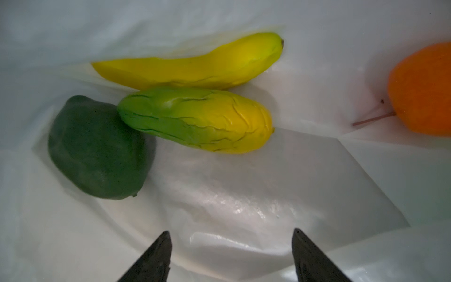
In the image, does the dark green avocado appear up or down from the yellow banana? Format: JSON Answer: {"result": "down"}
would the gripper's fingertips end up short of the green-yellow fruit located at (195, 119) after going 2cm forward? Format: JSON Answer: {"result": true}
is the robot's gripper to the right of the dark green avocado? Format: JSON Answer: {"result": true}
Look at the green-yellow fruit located at (195, 119): is the dark green avocado to its left or its right in the photo? Format: JSON Answer: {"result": "left"}
Is the yellow banana down or up from the green-yellow fruit located at (195, 119) as it appears in the image? Format: JSON Answer: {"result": "up"}
Is the yellow banana positioned left of the gripper? Format: JSON Answer: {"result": true}
